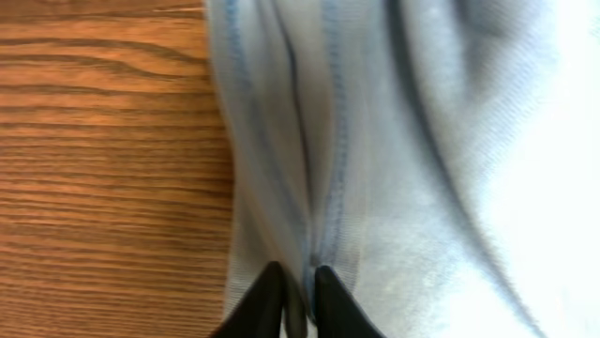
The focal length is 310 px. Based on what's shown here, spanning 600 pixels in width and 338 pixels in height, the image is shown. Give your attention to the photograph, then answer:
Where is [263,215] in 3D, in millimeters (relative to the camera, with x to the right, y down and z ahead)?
(-13, 16, 105)

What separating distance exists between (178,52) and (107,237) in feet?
0.244

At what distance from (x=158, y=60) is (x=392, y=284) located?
0.108 m

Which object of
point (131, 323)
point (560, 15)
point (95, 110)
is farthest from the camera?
point (131, 323)

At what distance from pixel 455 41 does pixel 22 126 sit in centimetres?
14.5

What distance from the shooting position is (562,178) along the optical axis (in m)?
0.091

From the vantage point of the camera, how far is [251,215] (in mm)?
106

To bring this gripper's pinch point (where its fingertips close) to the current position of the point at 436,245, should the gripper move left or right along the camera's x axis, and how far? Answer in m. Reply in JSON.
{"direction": "right", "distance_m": 0.046}

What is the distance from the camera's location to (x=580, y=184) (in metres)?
0.091

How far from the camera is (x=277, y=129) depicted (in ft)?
0.318

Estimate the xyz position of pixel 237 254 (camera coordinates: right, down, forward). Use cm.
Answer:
(-2.3, 3.1, 11.1)

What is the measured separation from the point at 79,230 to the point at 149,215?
1.20 inches

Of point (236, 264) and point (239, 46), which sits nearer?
point (239, 46)

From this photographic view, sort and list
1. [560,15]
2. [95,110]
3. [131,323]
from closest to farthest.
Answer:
[560,15] < [95,110] < [131,323]

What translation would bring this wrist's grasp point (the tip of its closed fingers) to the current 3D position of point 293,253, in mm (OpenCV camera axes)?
(-2, -5, 10)

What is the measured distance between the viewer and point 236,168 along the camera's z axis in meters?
0.102

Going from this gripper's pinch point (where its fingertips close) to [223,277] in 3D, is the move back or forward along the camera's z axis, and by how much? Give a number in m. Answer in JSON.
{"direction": "forward", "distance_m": 0.019}

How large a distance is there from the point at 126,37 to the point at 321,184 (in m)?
0.078

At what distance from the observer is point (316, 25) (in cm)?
8.8

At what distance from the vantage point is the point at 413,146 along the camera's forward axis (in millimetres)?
94

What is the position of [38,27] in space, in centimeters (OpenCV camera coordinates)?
(-8.4, -4.6, 9.7)

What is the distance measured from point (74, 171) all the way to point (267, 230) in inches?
2.88

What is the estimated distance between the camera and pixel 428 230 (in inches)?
3.93

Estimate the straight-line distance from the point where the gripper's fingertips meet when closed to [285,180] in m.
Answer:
0.031

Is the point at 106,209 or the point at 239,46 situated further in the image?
the point at 106,209

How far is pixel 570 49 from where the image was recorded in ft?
0.270

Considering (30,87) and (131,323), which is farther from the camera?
(131,323)
